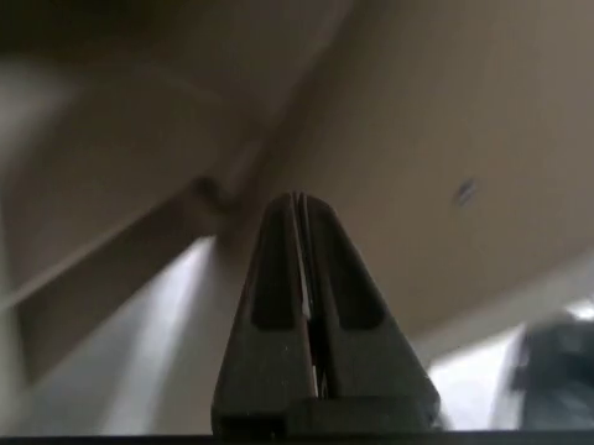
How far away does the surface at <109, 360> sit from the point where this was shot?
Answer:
64.9 centimetres
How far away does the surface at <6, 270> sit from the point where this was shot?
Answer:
23.6 centimetres
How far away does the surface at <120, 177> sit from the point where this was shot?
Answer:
33.6 centimetres
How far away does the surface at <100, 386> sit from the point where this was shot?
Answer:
62.2 centimetres
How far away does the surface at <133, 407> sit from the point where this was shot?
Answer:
63.8 centimetres
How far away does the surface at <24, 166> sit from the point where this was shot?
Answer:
28.4 centimetres
